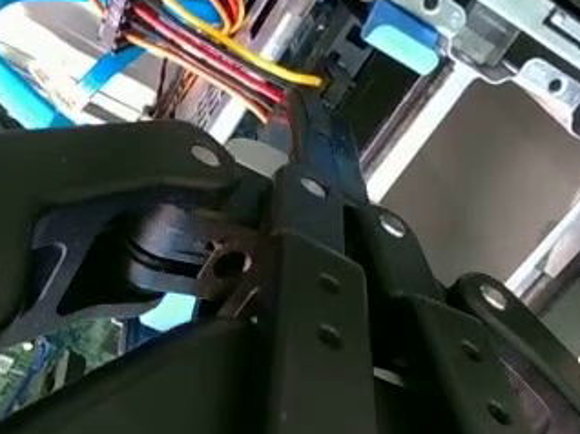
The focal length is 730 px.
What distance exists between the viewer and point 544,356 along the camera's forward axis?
114mm

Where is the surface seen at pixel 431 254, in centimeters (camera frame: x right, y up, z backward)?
(5.0, -1.3, -25.9)

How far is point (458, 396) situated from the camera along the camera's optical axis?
88mm

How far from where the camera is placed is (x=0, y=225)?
0.079 metres

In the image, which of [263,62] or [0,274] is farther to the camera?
[263,62]

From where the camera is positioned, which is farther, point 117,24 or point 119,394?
point 117,24

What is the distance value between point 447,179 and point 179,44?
14.3 centimetres

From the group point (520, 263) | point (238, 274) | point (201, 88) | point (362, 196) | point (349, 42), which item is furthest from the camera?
point (201, 88)

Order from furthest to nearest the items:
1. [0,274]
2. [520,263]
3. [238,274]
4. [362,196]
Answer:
[520,263] → [362,196] → [238,274] → [0,274]

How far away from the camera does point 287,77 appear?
0.157 meters

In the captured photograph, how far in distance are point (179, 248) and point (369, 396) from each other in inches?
1.74

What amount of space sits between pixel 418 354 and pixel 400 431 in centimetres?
1.1

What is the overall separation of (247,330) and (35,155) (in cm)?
3.6

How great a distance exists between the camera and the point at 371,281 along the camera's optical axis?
11.4 cm

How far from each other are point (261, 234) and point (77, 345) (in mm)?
268

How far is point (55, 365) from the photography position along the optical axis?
33.7cm

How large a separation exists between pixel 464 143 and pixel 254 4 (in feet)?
0.337

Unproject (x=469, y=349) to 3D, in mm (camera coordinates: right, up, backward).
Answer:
(24, -18, -99)

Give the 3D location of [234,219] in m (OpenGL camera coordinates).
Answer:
(-0.009, 0.000, -0.114)

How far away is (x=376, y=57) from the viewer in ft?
0.529

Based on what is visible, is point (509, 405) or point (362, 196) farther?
point (362, 196)

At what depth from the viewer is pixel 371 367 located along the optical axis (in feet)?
0.283

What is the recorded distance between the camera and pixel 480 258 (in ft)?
0.762
